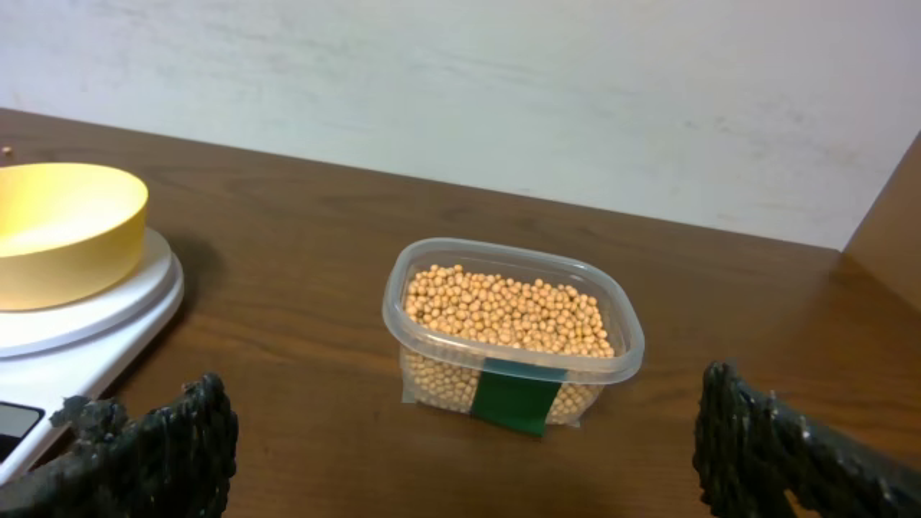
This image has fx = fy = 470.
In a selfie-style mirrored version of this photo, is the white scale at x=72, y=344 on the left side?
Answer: no
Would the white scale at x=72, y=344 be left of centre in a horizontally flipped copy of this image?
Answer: no
